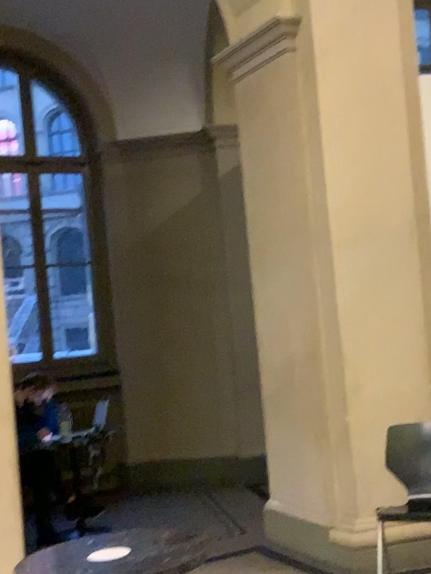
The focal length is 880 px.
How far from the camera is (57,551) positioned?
116 inches

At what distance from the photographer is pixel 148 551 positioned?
114 inches

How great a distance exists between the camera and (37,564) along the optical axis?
289 centimetres

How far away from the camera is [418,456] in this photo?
14.8ft

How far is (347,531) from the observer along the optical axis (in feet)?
15.6
